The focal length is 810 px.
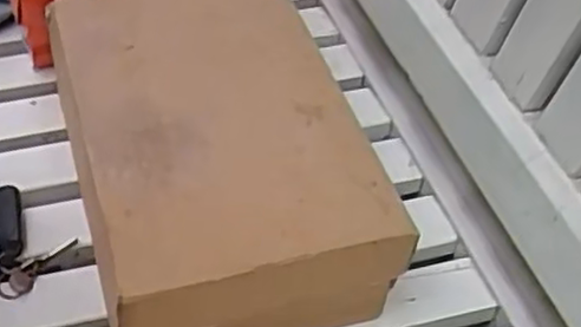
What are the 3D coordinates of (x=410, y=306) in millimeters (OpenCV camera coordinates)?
(90, 108, 619)

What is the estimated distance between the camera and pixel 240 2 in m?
0.705

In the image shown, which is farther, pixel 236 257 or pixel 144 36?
pixel 144 36

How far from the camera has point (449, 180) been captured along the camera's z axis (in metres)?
0.699

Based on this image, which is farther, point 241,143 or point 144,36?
point 144,36

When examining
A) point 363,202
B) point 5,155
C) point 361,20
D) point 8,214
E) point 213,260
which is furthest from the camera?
point 361,20

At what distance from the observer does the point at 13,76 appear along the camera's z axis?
768 mm

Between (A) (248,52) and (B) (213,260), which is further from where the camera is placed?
(A) (248,52)

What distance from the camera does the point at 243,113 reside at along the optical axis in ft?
1.912

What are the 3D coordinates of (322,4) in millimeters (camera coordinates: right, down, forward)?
(34, -172, 885)

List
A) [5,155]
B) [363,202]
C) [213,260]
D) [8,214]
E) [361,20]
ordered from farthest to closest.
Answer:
[361,20] > [5,155] > [8,214] > [363,202] > [213,260]

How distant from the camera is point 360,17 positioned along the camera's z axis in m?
0.831

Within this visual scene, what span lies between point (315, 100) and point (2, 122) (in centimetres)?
30.9

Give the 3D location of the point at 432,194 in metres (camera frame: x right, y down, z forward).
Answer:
(0.122, 0.027, 0.716)

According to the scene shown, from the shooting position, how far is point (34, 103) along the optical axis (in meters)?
0.742

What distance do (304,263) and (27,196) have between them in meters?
0.276

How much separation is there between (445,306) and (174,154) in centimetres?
24.0

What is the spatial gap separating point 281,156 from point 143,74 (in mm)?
128

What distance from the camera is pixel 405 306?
61.9 cm

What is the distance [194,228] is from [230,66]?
0.536 ft

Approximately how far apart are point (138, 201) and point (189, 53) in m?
0.156

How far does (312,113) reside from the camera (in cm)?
60.1

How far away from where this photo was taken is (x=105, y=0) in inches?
26.80
